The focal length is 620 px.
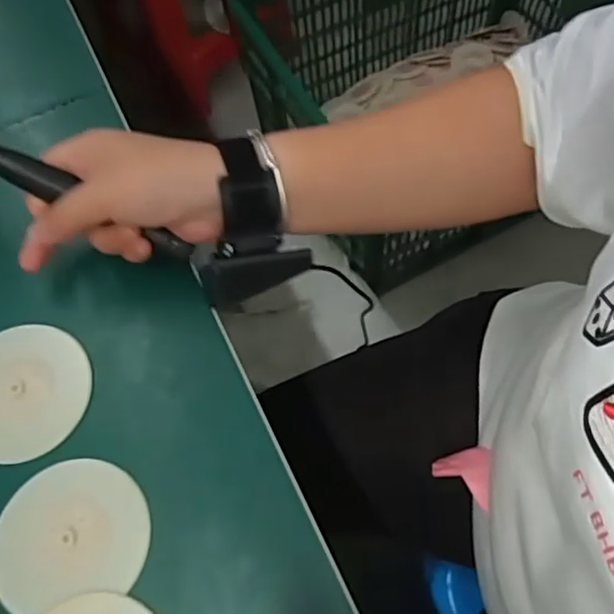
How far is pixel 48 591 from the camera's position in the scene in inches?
13.43

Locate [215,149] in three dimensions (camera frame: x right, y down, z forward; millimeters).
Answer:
(-54, -95, 371)

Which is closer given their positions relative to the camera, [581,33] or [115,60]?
[581,33]

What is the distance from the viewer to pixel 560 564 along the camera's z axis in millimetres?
291

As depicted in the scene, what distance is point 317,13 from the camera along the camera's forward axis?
3.723ft

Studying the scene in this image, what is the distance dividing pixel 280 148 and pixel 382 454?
306 millimetres

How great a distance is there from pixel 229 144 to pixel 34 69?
0.824 ft

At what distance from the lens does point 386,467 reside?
22.07 inches

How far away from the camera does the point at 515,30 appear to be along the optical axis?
1286mm

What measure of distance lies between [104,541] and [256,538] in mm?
84

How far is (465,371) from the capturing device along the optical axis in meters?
0.526

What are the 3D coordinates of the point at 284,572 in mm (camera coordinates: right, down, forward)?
(-12, 144, 343)

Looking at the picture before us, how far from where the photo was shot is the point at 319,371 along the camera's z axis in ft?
2.089

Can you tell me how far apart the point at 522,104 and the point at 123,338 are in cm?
29.3

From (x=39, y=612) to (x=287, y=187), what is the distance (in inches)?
10.73

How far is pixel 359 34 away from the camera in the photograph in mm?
1231

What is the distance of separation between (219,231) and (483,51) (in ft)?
3.533

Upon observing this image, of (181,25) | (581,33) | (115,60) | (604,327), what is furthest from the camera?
(115,60)

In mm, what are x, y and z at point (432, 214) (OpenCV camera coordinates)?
(85, -63, 412)

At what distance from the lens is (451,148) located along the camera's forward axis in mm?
388

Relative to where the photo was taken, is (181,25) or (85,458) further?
(181,25)

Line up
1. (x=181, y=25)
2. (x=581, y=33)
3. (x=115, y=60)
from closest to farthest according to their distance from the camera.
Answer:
(x=581, y=33) < (x=181, y=25) < (x=115, y=60)
